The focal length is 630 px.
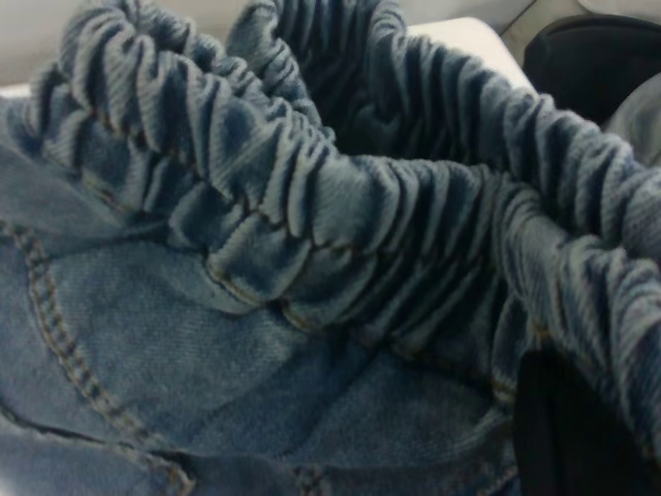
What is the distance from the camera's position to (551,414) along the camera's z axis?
0.10 m

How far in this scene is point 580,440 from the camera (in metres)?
0.09

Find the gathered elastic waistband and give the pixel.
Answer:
(341, 207)

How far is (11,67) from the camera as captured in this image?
1.113 feet

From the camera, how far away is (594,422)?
10.0cm

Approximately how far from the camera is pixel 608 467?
87mm
